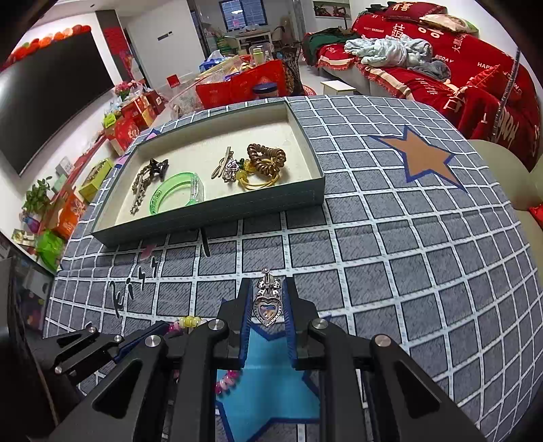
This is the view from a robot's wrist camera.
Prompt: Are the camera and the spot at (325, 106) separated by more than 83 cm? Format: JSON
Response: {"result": false}

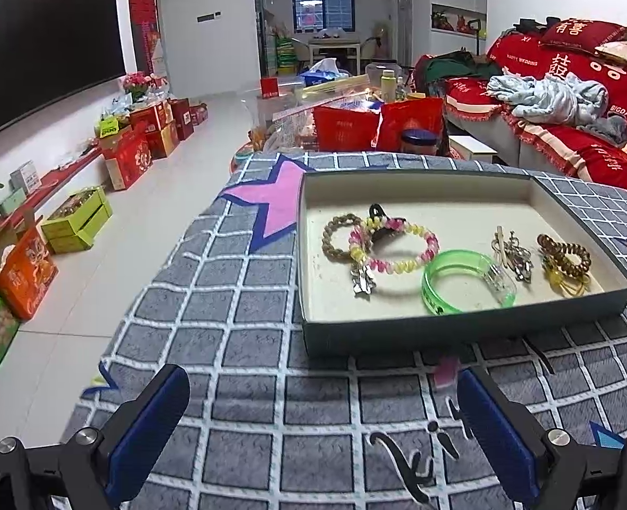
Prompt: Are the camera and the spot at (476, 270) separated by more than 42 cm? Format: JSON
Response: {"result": false}

